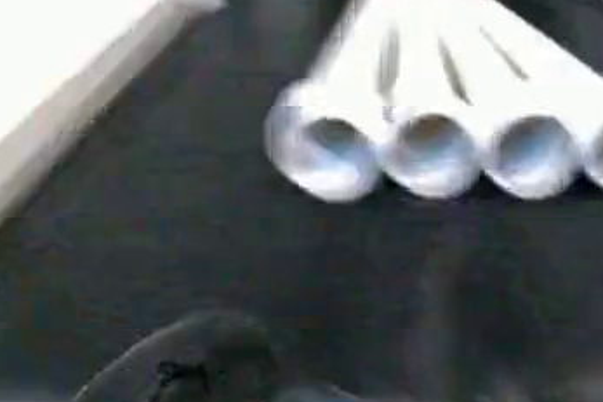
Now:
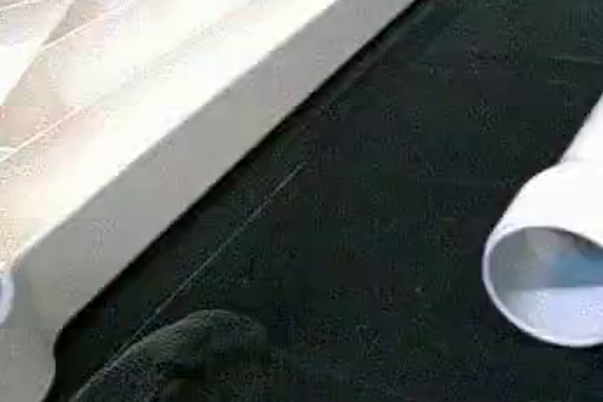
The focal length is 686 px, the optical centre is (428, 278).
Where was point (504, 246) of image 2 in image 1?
[298, 150]
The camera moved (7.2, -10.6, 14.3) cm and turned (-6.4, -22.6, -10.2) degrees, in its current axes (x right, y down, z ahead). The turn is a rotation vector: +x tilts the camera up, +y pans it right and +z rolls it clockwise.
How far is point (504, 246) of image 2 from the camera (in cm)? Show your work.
Match in image 1: (298, 150)
Lens distortion: small
Without the rotation = (298, 150) rotated by (6.4, 22.6, 10.2) degrees = (604, 69)
Disparity in y = 69 - 246 = -177 px
Pixels from centre = 69 - 278 = -209 px
Depth = (focal length * move down - pixels from centre * move ahead) / disparity = (686 * (-10.6) - (-209) * 14.3) / (-177) = (-7271.6 - (-2988.7)) / (-177) = -4282.9 / (-177) = 24.2 cm
